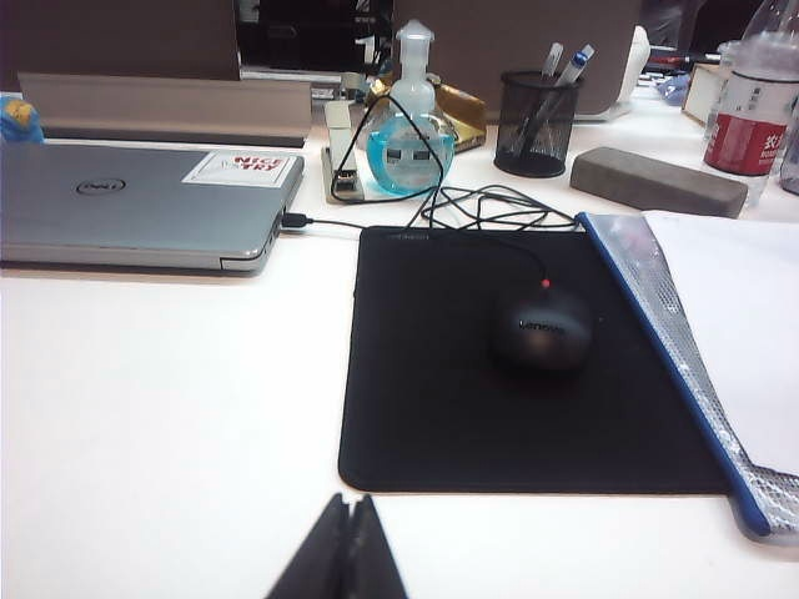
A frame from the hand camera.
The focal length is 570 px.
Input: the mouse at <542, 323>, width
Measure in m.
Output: 0.060
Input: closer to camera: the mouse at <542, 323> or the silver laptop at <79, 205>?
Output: mouse
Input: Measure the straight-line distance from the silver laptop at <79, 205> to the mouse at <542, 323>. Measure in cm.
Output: 38.7
